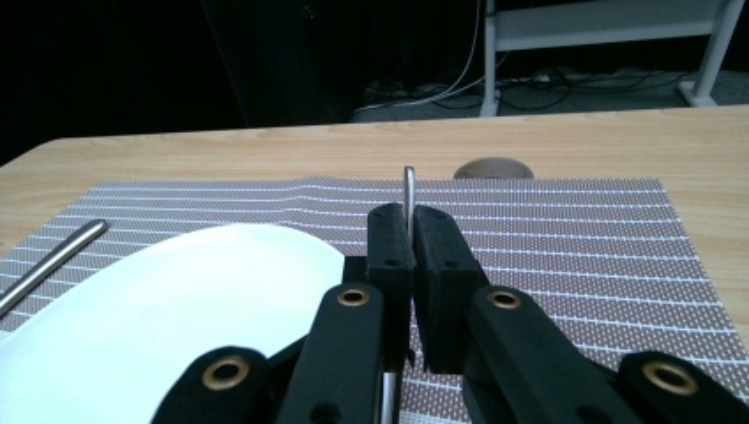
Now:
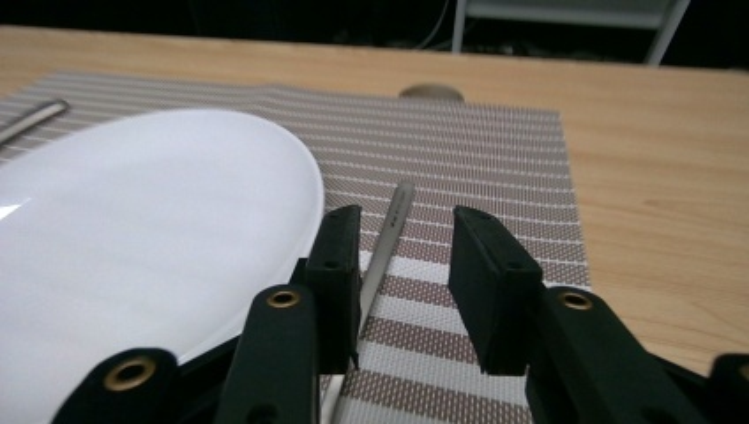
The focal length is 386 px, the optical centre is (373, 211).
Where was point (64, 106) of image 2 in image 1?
[104, 226]
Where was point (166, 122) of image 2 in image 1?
[200, 244]
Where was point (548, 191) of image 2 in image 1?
[682, 305]
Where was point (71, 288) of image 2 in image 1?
out of view
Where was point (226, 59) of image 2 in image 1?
[262, 150]
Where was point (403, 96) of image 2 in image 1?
[459, 177]
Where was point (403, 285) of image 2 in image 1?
out of view
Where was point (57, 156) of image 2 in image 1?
[88, 297]
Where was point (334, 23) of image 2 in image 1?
[365, 77]
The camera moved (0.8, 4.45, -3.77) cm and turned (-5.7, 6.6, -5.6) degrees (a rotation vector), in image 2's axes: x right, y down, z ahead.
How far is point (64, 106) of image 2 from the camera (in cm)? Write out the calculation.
Same point in image 1: (104, 226)
Lens distortion: small
Without the rotation = (104, 226) rotated by (5.7, -6.6, 5.6) degrees = (32, 156)
Parallax in y = 156 - 106 = 50 px
Pixels from centre = 156 - 211 = -55 px
Depth = (focal length · move down - pixels from centre · move ahead) / parallax = (386 · 4.45 - (-55) · (-3.77)) / 50 = (1717.7 - 207.35) / 50 = 1510.35 / 50 = 30.2 cm
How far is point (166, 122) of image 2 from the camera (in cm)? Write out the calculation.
Same point in image 1: (200, 244)
Lens distortion: small
Without the rotation = (200, 244) rotated by (5.7, -6.6, 5.6) degrees = (143, 186)
Parallax in y = 186 - 122 = 64 px
Pixels from centre = 186 - 211 = -25 px
Depth = (focal length · move down - pixels from centre · move ahead) / parallax = (386 · 4.45 - (-25) · (-3.77)) / 64 = (1717.7 - 94.25) / 64 = 1623.45 / 64 = 25.4 cm
